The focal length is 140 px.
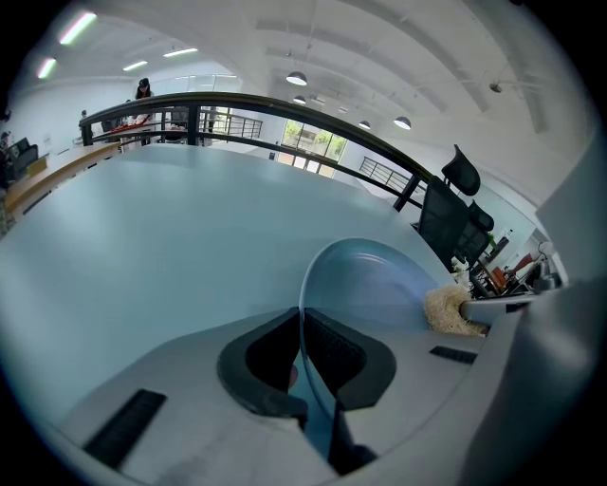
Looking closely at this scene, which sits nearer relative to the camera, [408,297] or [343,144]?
[408,297]

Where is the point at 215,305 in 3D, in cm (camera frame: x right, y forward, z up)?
(-7.4, 10.4, -5.9)

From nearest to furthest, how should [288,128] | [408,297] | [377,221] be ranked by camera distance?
[408,297], [377,221], [288,128]

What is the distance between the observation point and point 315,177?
51.0cm

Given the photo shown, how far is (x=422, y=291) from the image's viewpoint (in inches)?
7.06

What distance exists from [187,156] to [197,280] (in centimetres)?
46.6

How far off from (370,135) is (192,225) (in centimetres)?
85.4

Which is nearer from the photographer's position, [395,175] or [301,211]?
[301,211]

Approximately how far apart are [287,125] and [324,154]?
2053 mm

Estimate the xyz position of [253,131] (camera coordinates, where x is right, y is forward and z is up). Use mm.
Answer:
(-2054, 5036, 4471)

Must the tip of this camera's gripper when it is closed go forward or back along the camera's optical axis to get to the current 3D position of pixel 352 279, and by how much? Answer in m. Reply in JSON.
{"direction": "forward", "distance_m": 0.054}

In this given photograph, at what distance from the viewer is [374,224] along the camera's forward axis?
0.349 metres

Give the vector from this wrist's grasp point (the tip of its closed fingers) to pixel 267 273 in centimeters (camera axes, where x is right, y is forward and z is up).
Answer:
(-4.5, 3.7, 1.4)

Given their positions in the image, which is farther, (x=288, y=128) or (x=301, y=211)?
(x=288, y=128)

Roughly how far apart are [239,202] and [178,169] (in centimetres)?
22.4

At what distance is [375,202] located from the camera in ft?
1.745

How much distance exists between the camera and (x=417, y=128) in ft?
11.080

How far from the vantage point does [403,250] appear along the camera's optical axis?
29.7 centimetres

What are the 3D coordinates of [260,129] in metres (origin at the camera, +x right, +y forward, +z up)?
(-1.829, 5.210, 4.695)

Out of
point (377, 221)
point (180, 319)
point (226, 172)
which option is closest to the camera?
point (180, 319)

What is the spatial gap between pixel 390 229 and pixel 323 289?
33.0cm

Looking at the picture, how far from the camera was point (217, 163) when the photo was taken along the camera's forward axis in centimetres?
35.0

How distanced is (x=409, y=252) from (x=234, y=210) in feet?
1.282

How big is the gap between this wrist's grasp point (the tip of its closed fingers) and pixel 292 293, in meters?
0.033

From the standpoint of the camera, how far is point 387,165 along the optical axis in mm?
4850

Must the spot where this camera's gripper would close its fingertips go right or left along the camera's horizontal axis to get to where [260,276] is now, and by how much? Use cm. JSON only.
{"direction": "left", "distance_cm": 5.1}

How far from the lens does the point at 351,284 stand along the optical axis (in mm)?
159
